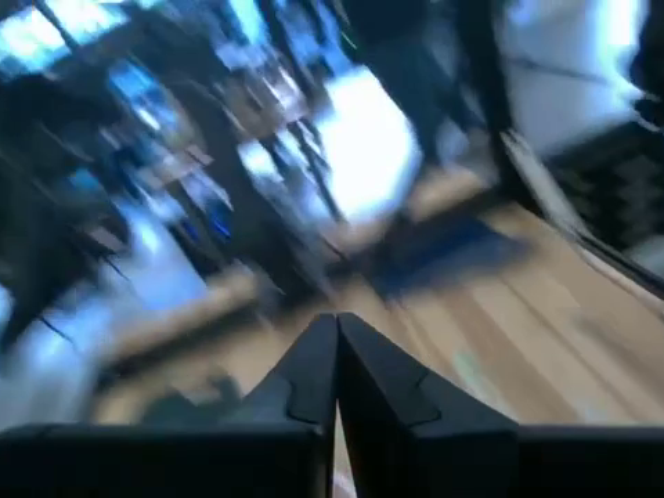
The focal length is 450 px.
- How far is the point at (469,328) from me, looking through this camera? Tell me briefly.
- It's about 525 mm away.
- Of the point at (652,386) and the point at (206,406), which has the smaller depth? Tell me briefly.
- It looks like the point at (652,386) is nearer.
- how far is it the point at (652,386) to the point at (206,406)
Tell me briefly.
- 453 mm or so.
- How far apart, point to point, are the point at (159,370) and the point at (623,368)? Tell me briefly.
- The distance is about 612 mm.
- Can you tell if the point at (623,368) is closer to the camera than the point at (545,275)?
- Yes
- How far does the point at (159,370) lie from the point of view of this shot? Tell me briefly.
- About 697 mm from the camera.
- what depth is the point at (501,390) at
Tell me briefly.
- That's 444 mm.
